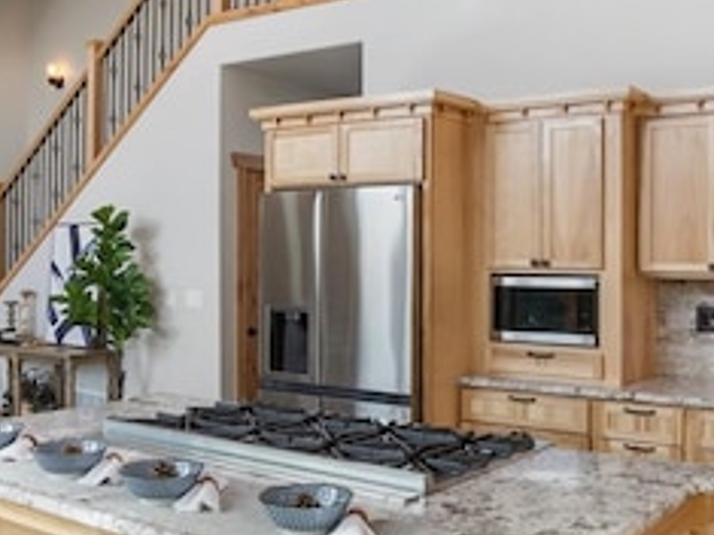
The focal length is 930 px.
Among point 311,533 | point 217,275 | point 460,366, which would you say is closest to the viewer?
point 311,533

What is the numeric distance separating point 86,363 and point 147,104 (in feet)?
6.49

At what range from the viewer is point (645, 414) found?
12.5ft

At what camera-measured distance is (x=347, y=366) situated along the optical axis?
182 inches

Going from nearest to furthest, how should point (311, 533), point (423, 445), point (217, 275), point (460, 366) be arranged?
point (311, 533) < point (423, 445) < point (460, 366) < point (217, 275)

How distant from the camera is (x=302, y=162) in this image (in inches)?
196

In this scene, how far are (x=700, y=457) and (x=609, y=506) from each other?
71.9 inches

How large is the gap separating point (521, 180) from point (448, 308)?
0.70 metres

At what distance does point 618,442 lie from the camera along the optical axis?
153 inches

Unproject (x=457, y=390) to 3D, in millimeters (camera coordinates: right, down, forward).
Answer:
(492, 597, 4466)

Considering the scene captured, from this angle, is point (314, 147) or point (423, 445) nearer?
point (423, 445)

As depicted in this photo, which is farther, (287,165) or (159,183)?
(159,183)

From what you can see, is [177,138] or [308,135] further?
[177,138]

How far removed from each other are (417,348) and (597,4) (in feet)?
6.69

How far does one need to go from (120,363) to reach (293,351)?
2.45 metres

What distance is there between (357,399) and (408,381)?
332 mm

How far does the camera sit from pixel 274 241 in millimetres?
4974

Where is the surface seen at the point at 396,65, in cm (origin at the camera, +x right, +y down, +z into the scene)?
(25, -119, 555)

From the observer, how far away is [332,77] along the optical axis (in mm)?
6984

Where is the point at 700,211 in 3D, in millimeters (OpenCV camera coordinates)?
(1513, -244, 4011)

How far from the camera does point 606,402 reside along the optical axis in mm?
3949

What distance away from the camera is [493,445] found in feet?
8.44

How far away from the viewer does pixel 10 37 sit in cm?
995
